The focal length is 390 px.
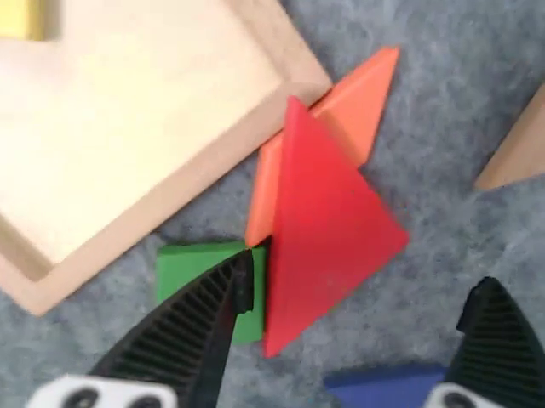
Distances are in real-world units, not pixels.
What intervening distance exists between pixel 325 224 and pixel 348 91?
0.04 meters

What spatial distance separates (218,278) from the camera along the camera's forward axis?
0.11m

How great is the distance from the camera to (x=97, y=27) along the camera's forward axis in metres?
0.11

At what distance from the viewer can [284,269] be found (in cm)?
12.4

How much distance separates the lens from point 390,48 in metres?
0.12

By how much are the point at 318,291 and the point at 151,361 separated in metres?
0.07

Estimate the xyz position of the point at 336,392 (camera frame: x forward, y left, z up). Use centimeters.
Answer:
(14.9, -2.6, -7.4)

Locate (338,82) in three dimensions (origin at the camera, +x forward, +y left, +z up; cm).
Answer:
(12.2, -2.2, 3.7)

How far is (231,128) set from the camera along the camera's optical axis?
4.69 inches

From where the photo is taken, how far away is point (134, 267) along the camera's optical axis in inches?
5.43

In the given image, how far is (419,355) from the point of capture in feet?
0.52

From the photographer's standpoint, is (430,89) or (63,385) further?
(430,89)

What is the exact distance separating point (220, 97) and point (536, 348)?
0.341 ft

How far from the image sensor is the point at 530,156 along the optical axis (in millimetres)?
129

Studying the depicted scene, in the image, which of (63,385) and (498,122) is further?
(498,122)

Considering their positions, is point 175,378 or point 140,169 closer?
point 175,378

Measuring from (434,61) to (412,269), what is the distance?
7.5 centimetres

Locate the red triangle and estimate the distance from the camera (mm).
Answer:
(324, 229), 122 mm
